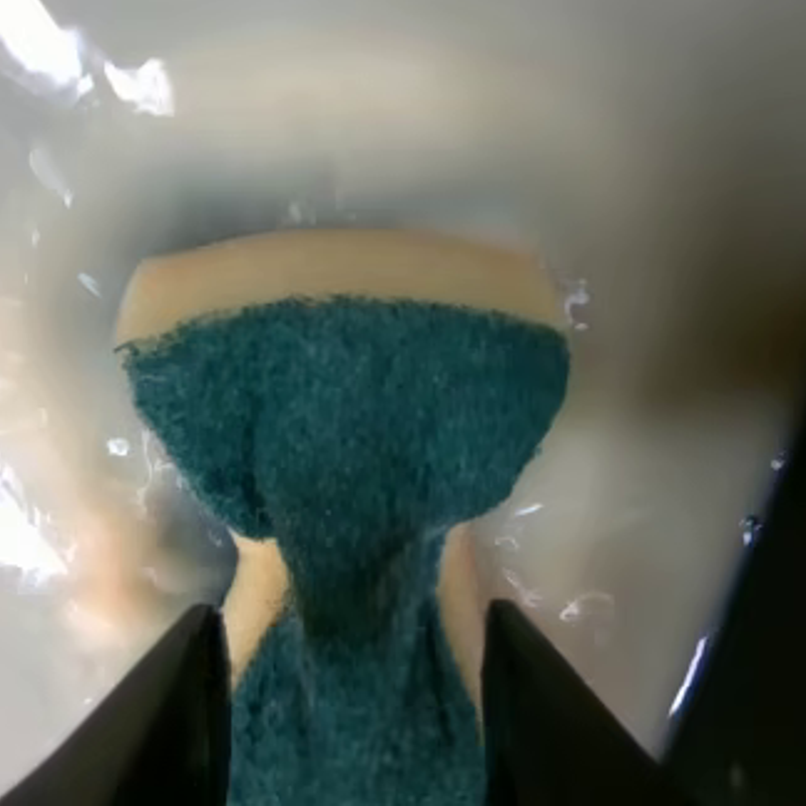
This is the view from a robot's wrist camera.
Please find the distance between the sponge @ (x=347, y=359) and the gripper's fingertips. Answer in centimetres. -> Roughly 3.5 cm.
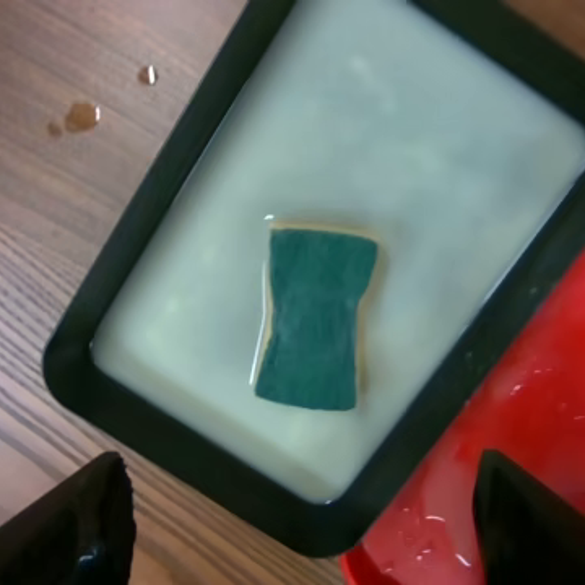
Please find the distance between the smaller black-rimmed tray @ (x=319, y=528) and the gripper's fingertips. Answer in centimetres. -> Roughly 21.4 cm.
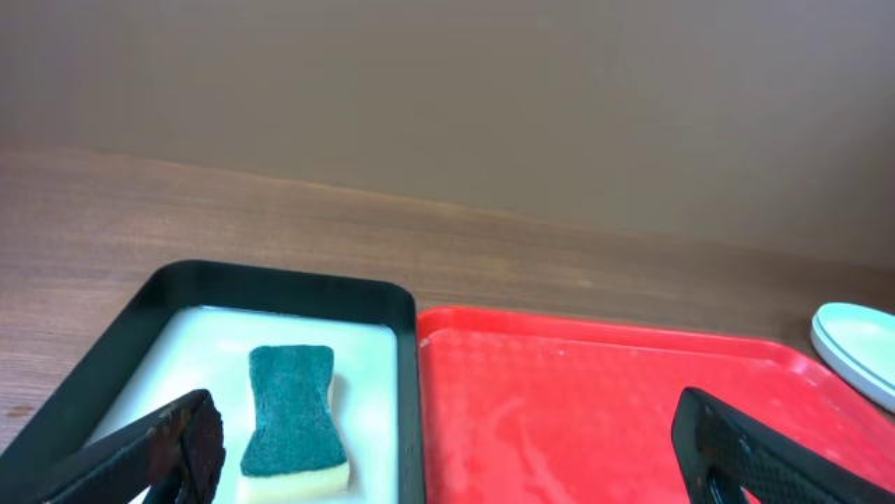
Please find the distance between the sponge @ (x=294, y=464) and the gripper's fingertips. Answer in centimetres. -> Roughly 17.7 cm.
